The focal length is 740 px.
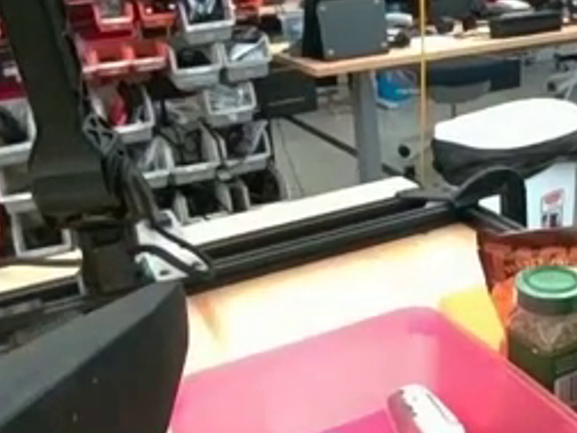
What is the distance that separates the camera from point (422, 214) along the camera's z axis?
80.1 centimetres

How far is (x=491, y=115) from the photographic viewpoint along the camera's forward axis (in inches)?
83.36

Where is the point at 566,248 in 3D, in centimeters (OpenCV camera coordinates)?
(18.1, 2.1, 46.5)

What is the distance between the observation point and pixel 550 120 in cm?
202.3

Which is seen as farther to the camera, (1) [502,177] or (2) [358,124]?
(2) [358,124]

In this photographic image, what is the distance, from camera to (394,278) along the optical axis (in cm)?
70.2

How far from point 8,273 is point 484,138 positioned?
142.7 centimetres

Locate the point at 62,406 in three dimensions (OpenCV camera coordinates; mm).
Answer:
(-22, 19, 78)

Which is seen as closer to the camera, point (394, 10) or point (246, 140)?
point (246, 140)

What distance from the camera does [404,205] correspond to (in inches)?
33.32

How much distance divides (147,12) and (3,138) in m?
0.568

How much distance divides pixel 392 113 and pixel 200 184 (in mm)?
1671

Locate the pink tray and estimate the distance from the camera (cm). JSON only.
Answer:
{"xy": [307, 408], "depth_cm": 49.4}

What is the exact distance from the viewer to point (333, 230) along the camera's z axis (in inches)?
31.58

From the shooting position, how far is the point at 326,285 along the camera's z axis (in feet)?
2.333

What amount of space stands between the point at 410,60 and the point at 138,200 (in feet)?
6.000

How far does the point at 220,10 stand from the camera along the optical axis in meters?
2.275

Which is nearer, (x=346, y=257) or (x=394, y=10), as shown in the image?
(x=346, y=257)
